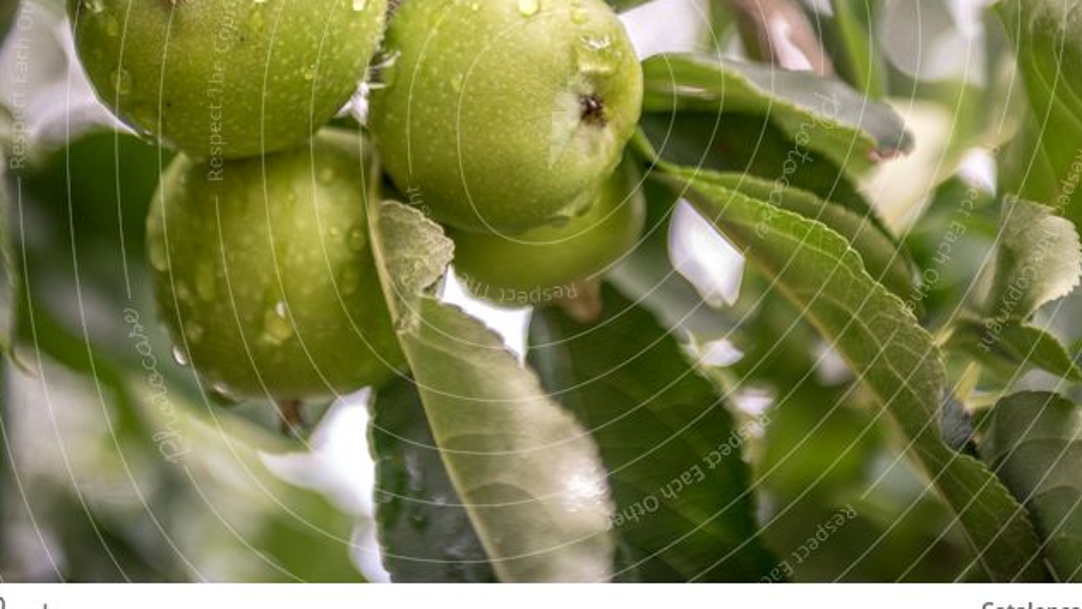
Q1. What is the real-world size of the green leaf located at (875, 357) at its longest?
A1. 9 centimeters

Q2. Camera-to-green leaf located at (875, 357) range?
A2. 35 centimeters

